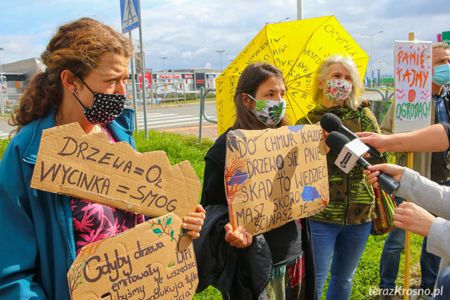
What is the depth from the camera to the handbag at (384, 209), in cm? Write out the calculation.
Opposite edges: (380, 188), (376, 235)
Physical size across the view ≈ 35.8 cm
Size in pixels = sqrt((380 - 376)^2 + (235 - 188)^2) = 47 px
Focal length ≈ 310 px
Depth = focal length * physical size / size in pixels = 310 * 35.8 / 47 = 236.1 cm
